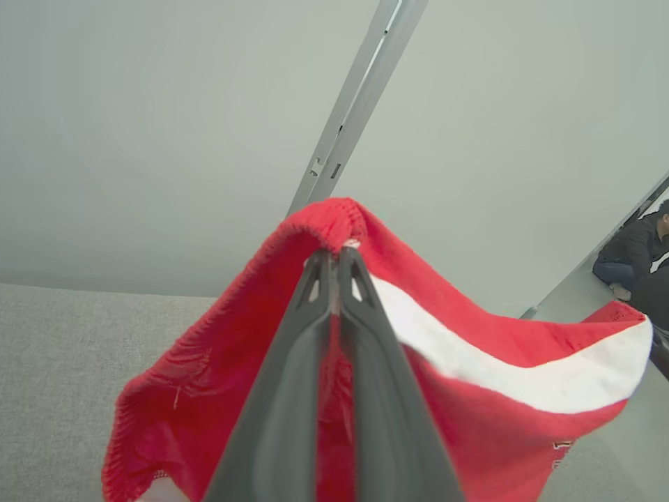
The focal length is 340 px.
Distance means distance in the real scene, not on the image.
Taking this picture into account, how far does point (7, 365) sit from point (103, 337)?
3.13 inches

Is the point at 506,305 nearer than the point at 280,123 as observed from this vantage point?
No

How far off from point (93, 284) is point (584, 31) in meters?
1.126

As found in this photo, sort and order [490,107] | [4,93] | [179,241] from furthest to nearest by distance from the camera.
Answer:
[490,107] → [179,241] → [4,93]

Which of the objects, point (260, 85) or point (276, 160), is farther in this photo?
point (276, 160)

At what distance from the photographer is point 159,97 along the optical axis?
0.499 meters

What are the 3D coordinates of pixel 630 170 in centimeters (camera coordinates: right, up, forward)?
(92.3, 25.1, 105.1)

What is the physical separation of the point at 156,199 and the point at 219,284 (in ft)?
0.817

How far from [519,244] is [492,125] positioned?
0.479 metres

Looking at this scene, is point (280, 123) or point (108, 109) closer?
point (108, 109)

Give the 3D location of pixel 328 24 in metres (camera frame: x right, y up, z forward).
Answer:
(-0.009, 0.358, 0.522)

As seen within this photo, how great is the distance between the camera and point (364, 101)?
62.4 centimetres

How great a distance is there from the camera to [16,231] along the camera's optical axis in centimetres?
54.3

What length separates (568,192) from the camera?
1.006 meters

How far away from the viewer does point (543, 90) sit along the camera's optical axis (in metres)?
0.747

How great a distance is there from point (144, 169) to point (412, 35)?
0.513 m

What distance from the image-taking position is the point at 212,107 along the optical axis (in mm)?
535

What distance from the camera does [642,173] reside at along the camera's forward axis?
109.0 cm

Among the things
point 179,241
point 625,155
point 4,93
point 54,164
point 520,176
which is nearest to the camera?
point 4,93

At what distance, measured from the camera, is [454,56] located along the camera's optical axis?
629mm

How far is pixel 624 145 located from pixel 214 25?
3.683ft

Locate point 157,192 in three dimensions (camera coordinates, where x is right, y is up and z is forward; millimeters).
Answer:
(-313, 104, 588)

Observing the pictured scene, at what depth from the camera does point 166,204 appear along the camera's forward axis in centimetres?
60.7
